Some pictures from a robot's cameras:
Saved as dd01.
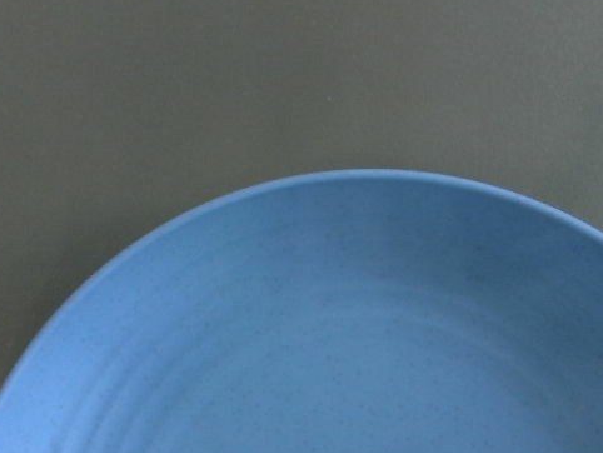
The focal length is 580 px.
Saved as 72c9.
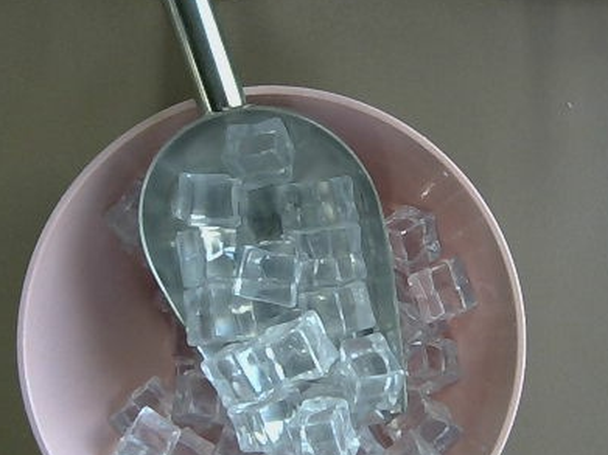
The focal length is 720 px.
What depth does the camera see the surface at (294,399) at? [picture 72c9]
around 28.7 cm
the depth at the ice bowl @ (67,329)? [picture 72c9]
around 31.0 cm
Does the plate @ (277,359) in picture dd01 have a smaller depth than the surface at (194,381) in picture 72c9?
yes
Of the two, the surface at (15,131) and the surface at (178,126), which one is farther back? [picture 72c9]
the surface at (15,131)
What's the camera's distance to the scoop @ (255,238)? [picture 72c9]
around 29.9 cm
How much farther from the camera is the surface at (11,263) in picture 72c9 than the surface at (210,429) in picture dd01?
21.5 cm
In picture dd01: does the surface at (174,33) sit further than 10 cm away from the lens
yes
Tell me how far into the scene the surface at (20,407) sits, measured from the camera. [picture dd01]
around 15.8 cm
